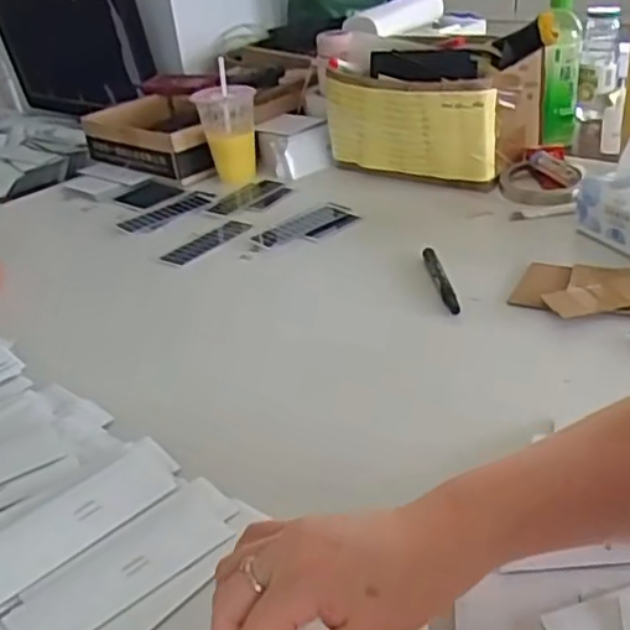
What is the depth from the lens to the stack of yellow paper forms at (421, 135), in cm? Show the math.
Opposite edges: (326, 119), (496, 138)
True size parallel to the image plane ≈ 22.8 cm
Size in the image = √((496 - 326)² + (138 - 119)²) = 171 px
Focal length ≈ 750 px
Distance from the camera = focal length × true size / size in the image = 750 × 22.8 / 171 = 100.0 cm
